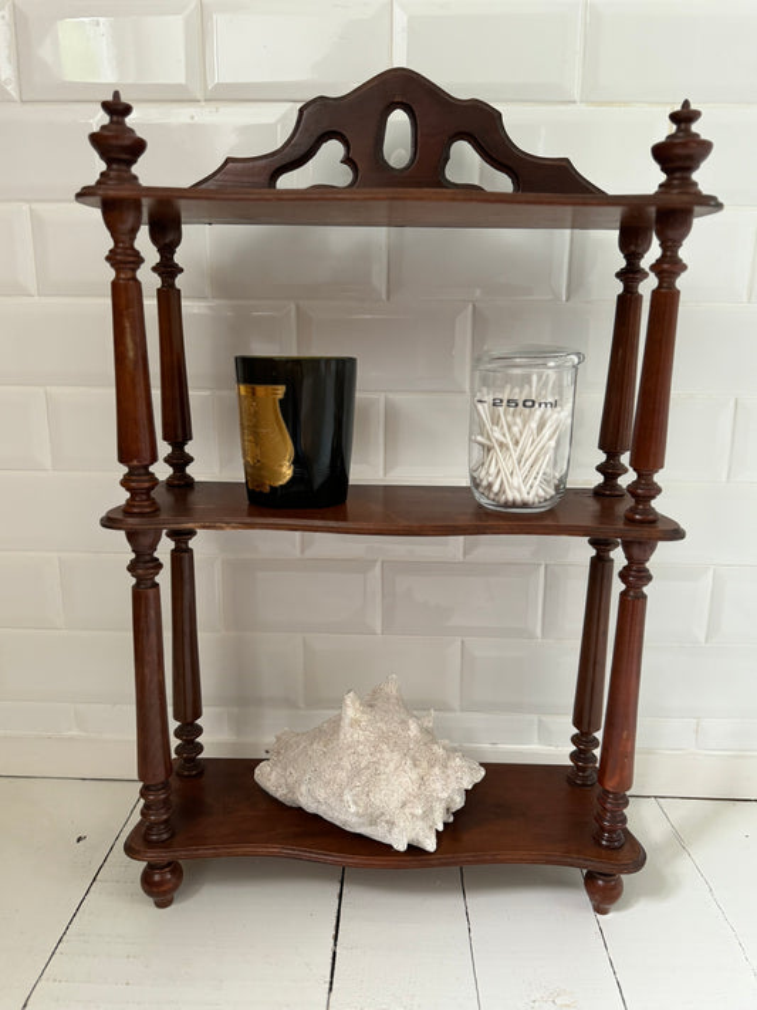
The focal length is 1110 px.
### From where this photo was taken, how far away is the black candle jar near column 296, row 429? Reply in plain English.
Around 30.1 inches.

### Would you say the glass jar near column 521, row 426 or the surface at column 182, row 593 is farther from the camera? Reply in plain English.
That would be the surface at column 182, row 593.

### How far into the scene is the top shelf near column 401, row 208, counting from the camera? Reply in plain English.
The camera is 29.2 inches from the top shelf near column 401, row 208.

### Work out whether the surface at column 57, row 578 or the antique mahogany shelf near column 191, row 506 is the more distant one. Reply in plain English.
I think the surface at column 57, row 578.

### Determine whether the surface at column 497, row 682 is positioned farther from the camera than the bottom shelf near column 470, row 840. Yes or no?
yes

